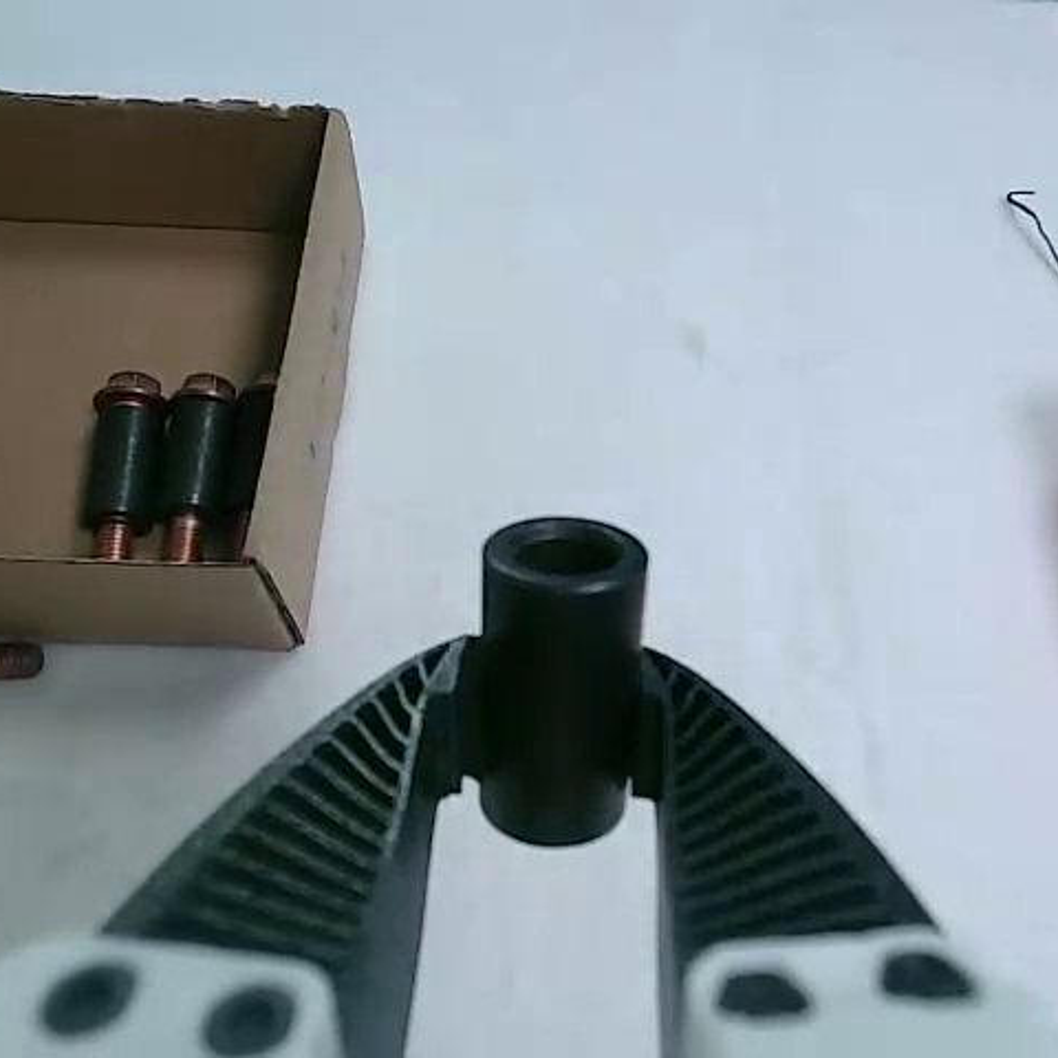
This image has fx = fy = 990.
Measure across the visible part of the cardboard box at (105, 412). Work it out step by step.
Physical span: about 16.0 cm
Opposite edges: (98, 641), (115, 101)
Span in pixels = sqrt((115 - 98)^2 + (641 - 101)^2) = 540 px
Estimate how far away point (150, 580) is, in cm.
23.4
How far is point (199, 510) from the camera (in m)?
0.28
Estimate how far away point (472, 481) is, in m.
0.30
